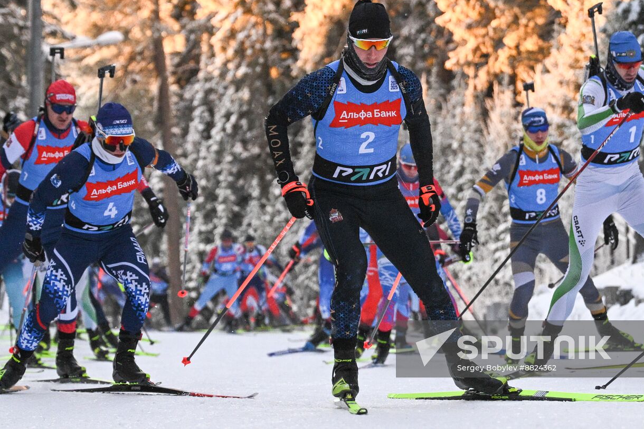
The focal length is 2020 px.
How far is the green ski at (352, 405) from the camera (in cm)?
1072.7
